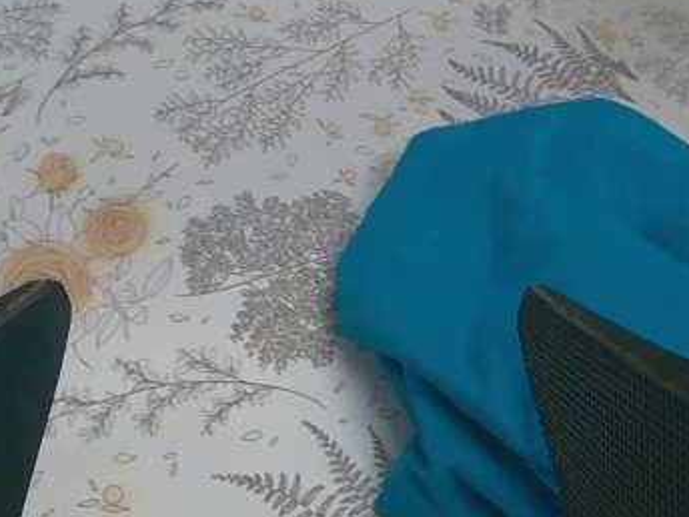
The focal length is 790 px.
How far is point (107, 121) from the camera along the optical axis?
37.1 cm

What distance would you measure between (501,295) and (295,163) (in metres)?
0.126

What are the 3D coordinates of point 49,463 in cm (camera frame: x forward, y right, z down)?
(30.0, -11.4, 7.9)

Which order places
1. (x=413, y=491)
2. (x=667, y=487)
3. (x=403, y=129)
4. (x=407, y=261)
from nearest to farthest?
(x=667, y=487), (x=413, y=491), (x=407, y=261), (x=403, y=129)

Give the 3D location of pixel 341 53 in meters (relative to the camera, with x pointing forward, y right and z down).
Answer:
(0.425, -0.002, -0.113)

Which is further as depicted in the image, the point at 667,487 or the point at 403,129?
the point at 403,129

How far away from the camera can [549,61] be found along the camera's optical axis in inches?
18.15

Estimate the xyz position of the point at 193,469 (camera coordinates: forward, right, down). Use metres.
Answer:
(0.314, -0.060, 0.083)

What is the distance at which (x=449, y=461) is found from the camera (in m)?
0.302

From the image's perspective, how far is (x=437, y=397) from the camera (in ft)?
1.021

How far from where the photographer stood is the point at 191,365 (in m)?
0.331

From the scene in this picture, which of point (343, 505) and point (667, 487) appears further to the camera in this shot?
point (343, 505)

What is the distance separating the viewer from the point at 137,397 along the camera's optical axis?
1.050 ft

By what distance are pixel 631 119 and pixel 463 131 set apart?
3.28 inches

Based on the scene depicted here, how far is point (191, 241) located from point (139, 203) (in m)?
0.030

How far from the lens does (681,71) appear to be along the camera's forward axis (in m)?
0.485

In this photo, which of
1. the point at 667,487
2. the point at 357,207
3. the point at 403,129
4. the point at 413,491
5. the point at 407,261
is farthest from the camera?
the point at 403,129

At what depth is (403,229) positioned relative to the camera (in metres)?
0.349

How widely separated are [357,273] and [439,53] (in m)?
0.166

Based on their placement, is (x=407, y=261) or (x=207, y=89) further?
(x=207, y=89)

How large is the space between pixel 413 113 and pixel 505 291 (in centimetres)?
13.7

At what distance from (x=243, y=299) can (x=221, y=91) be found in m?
0.115

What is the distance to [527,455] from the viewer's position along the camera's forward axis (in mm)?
295
